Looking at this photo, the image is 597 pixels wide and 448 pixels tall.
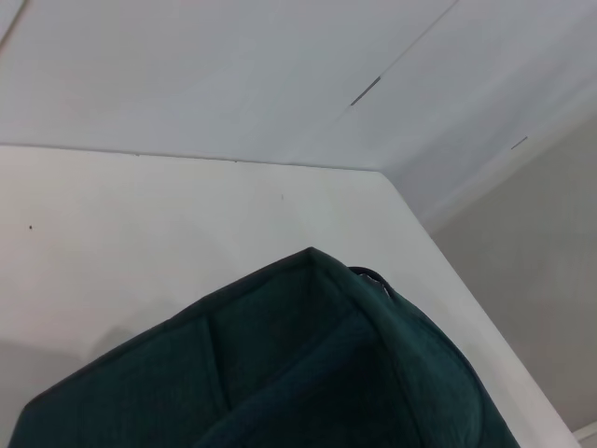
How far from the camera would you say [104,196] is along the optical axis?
43.7 centimetres

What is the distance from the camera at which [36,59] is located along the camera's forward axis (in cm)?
34.7

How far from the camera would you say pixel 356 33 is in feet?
1.62

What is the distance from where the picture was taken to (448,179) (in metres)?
1.16

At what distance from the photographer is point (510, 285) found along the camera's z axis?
1503 millimetres

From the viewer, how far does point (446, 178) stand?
1.14 metres

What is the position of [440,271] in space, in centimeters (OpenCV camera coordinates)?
(21.7, 6.5, 83.4)

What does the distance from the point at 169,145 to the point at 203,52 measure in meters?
0.12

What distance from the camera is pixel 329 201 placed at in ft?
2.35

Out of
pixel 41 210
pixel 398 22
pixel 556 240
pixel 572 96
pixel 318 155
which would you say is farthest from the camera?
pixel 556 240

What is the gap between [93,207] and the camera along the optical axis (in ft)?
1.38

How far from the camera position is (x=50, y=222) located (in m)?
0.39

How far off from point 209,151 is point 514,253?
45.19 inches

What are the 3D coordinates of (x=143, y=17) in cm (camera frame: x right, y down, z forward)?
(-9.4, -13.1, 35.8)

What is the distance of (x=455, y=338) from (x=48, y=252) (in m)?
0.53

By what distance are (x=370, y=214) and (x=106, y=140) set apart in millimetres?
417

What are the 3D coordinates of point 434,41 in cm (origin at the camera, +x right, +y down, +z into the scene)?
(14.3, -18.7, 57.8)

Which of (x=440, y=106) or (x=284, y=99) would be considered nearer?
(x=284, y=99)

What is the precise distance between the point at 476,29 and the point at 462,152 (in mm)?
445

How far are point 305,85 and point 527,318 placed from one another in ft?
3.92

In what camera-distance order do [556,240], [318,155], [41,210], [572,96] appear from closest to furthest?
[41,210] → [318,155] → [572,96] → [556,240]

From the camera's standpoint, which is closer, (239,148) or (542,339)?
(239,148)
